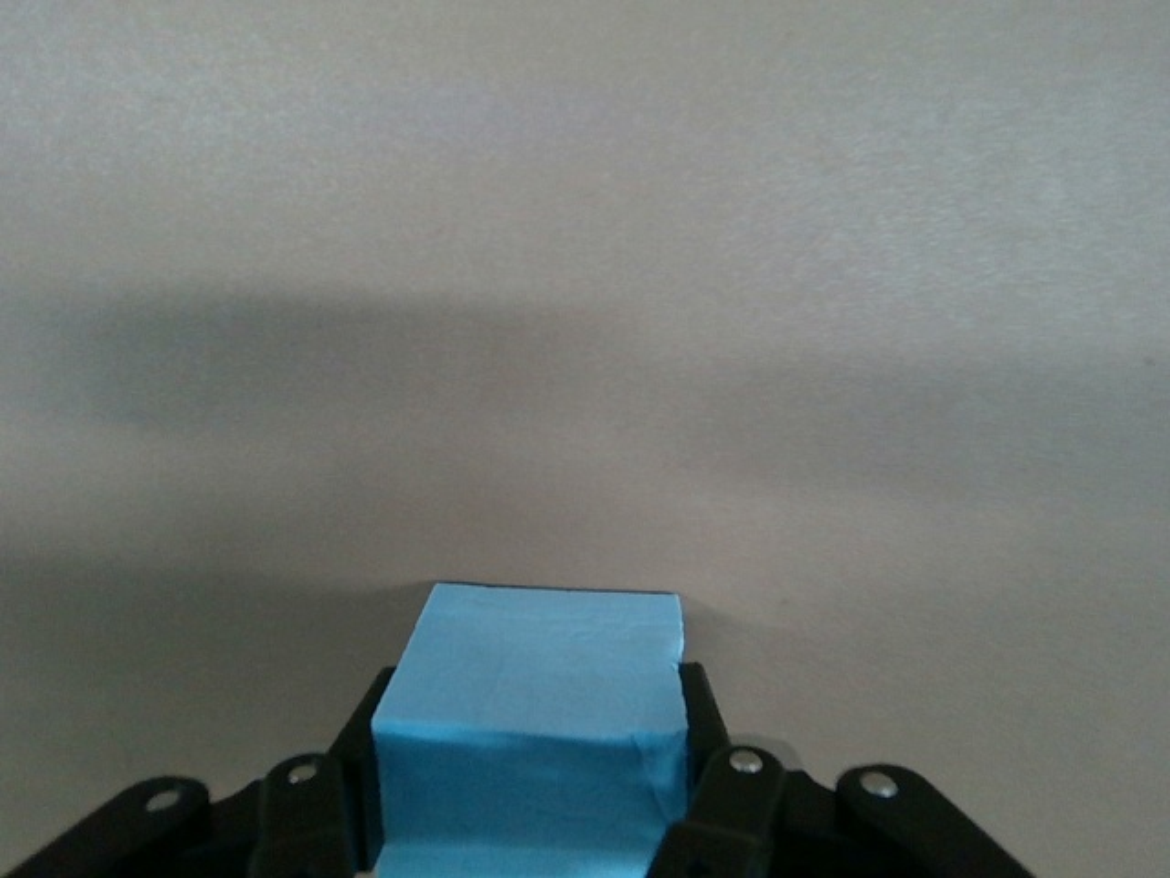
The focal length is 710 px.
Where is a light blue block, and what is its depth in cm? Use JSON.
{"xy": [531, 717], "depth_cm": 12.9}
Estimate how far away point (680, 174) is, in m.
0.159
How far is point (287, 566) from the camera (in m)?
0.178
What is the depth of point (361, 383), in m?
0.170
